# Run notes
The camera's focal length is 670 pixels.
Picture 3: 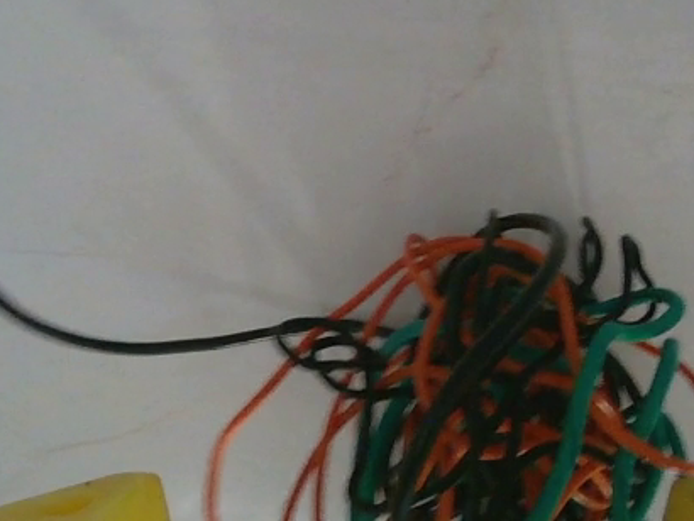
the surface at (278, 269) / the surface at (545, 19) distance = 3 in
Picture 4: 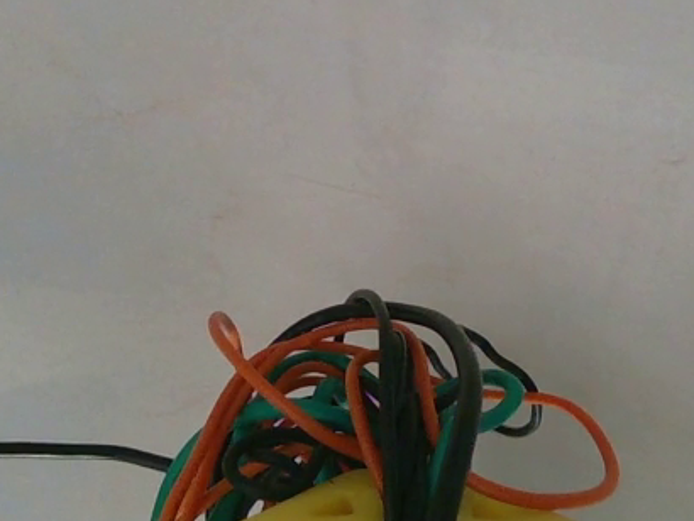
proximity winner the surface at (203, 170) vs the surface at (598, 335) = the surface at (598, 335)
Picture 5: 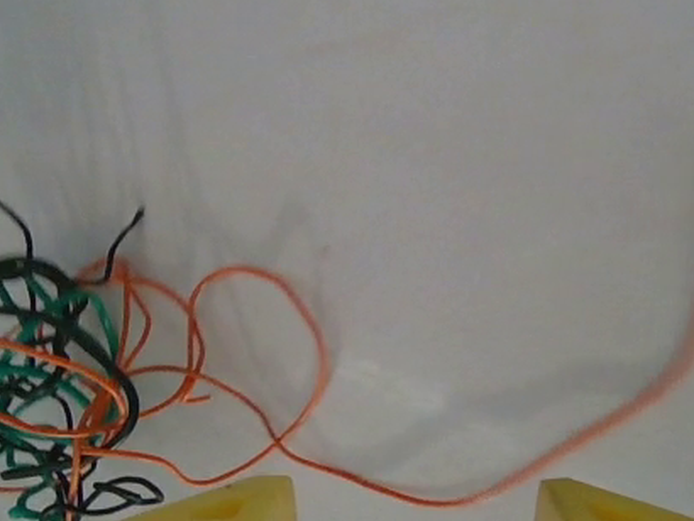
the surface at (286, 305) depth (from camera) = 8 in
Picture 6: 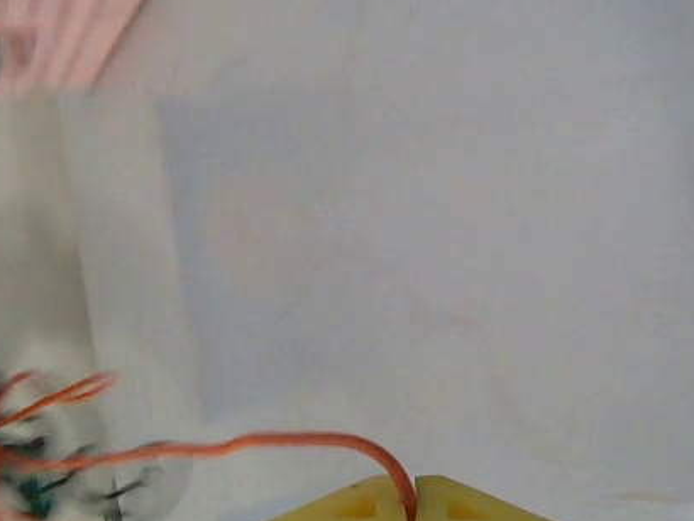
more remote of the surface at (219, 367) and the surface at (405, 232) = the surface at (219, 367)
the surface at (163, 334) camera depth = 17 in
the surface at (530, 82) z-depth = 6 in
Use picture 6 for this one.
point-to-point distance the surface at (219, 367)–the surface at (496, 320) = 9 in
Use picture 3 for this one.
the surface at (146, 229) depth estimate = 6 in
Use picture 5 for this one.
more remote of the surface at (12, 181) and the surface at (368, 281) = the surface at (12, 181)
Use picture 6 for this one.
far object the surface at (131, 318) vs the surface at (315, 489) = the surface at (131, 318)
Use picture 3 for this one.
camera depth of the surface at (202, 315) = 6 in
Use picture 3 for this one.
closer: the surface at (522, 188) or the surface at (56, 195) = the surface at (522, 188)
